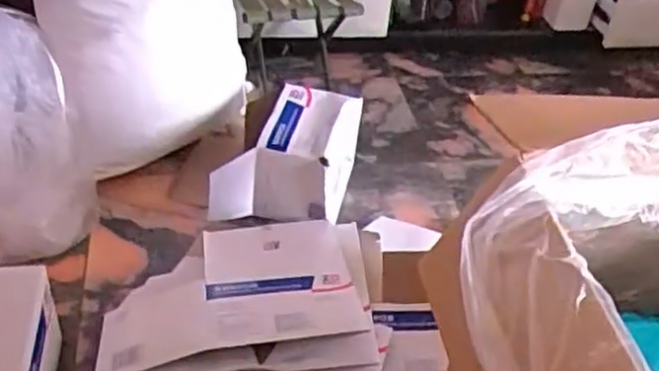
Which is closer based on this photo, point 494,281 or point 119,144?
point 494,281

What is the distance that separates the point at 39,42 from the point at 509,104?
878 mm

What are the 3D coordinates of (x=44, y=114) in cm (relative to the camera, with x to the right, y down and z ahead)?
(-51.4, -12.7, 125.6)

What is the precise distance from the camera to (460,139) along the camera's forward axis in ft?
5.492

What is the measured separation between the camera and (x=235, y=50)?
1538 millimetres

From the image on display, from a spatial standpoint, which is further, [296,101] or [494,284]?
[296,101]

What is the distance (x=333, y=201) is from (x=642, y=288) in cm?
62.6

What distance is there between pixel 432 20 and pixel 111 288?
3.905 ft

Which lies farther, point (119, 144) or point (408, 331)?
point (119, 144)

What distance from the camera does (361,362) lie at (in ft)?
3.570

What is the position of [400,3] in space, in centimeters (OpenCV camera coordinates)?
(19.8, -51.2, 195.7)

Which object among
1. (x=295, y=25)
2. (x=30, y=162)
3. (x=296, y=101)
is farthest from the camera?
(x=295, y=25)

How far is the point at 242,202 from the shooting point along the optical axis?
4.501 ft

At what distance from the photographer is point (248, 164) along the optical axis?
1.310m

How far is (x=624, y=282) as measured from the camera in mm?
942

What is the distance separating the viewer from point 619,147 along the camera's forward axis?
31.00 inches

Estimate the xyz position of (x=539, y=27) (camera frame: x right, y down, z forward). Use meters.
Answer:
(0.613, -0.463, 2.033)

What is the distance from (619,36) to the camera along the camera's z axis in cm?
201.7

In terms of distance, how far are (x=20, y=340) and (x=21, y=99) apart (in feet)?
1.531

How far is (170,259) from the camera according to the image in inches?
51.26

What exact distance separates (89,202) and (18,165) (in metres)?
0.160

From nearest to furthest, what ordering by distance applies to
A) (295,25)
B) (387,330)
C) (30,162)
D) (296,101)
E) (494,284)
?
(494,284) < (387,330) < (30,162) < (296,101) < (295,25)

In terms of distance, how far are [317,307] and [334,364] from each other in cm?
9.3
